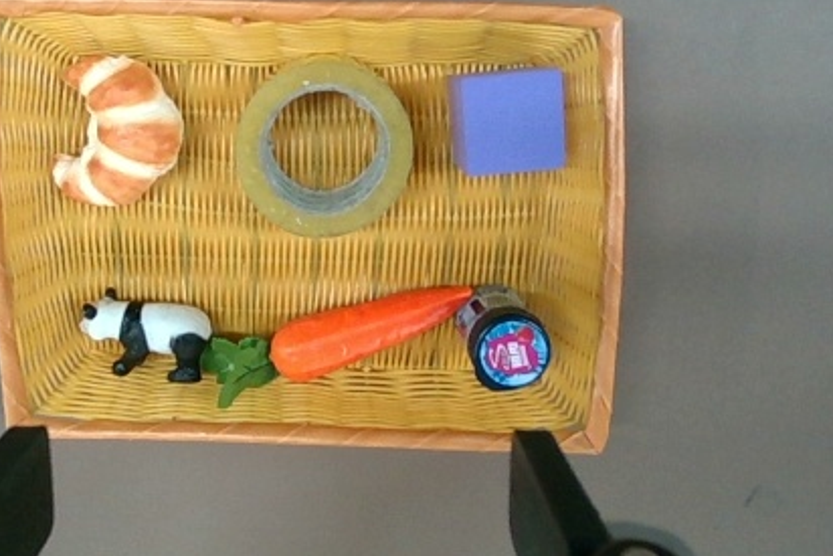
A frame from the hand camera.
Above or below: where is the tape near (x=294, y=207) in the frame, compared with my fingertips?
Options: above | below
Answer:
above
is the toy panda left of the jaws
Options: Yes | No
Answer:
Yes
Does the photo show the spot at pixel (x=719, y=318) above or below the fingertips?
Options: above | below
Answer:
above
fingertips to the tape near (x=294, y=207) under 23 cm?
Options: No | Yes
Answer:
No
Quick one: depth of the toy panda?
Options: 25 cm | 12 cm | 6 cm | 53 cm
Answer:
53 cm
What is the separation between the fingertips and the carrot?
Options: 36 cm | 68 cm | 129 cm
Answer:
36 cm
